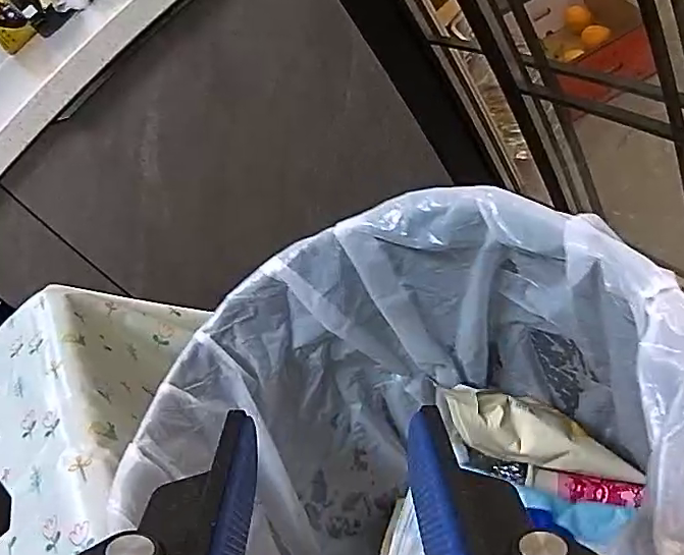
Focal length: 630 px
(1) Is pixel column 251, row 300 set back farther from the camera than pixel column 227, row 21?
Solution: No
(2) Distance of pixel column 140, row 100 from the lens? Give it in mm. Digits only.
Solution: 762
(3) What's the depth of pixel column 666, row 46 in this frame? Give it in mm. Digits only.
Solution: 539
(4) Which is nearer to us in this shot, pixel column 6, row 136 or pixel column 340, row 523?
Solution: pixel column 340, row 523
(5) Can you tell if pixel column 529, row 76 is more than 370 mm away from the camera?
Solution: Yes
